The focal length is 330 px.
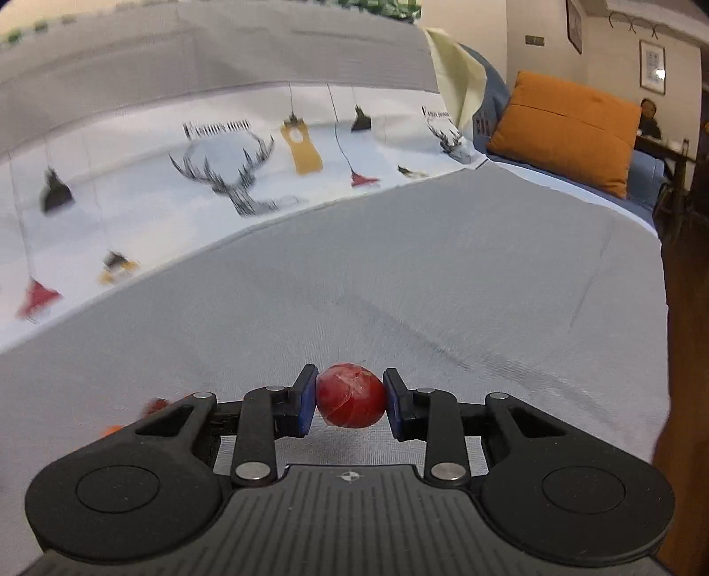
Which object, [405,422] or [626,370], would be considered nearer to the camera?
[405,422]

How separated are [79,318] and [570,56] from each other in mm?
3268

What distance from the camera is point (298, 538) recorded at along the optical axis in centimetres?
4.0

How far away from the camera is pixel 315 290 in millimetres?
320

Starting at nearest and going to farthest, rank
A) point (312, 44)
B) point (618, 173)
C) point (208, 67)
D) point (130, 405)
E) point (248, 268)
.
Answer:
1. point (130, 405)
2. point (248, 268)
3. point (208, 67)
4. point (312, 44)
5. point (618, 173)

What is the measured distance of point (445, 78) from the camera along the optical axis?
809mm

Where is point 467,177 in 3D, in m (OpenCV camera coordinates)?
(0.263, -0.273, 0.691)

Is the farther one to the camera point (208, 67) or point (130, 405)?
point (208, 67)

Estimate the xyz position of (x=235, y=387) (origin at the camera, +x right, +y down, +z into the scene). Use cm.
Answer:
(-8.3, 6.4, 22.0)

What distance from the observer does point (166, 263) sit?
1.230ft

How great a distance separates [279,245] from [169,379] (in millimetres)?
227

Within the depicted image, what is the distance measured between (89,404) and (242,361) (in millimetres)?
138

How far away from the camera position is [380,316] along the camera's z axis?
0.939 feet

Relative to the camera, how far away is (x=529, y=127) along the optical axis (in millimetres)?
895

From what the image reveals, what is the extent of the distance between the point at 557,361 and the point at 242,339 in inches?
10.31

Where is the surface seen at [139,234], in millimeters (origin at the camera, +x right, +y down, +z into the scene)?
(-306, -92, 402)

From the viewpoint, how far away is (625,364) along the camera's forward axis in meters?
0.218

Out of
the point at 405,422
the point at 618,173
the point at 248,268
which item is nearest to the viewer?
the point at 405,422

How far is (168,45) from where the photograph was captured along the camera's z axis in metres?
0.366

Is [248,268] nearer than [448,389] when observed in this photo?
No

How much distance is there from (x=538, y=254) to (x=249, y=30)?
0.622m

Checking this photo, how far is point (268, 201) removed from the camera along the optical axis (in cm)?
51.6

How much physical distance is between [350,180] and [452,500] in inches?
24.89
